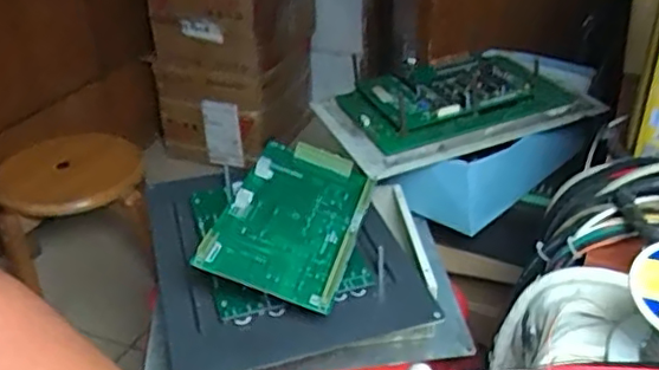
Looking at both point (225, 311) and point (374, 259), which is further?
point (374, 259)

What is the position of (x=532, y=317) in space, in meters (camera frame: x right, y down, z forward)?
(0.134, 0.087, 0.447)

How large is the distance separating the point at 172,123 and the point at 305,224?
1173 mm

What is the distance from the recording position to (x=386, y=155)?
0.743 metres

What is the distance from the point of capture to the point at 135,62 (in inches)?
60.89

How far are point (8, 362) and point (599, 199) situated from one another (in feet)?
1.324

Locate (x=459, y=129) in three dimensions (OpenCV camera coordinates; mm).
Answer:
(148, -63, 772)

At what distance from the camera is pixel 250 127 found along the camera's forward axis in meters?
1.624

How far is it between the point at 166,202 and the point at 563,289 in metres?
0.462

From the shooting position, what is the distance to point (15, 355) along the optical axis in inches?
11.13

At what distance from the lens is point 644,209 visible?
472 mm

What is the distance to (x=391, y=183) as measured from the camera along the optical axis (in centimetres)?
75.6

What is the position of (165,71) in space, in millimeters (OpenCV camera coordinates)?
(-379, -264, 1628)

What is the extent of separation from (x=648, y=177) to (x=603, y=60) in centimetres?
60.4

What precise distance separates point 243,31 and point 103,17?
292mm

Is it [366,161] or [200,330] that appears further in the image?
[366,161]

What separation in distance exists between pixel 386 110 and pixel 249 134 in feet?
2.894

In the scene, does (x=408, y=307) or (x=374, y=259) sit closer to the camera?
(x=408, y=307)

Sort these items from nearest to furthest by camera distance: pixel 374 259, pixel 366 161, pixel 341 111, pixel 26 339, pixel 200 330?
pixel 26 339
pixel 200 330
pixel 374 259
pixel 366 161
pixel 341 111

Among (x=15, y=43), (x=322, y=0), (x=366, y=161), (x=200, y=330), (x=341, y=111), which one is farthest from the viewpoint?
(x=322, y=0)

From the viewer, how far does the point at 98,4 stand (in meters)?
1.476

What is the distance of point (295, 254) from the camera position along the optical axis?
0.599 m

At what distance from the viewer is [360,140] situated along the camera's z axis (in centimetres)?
79.3
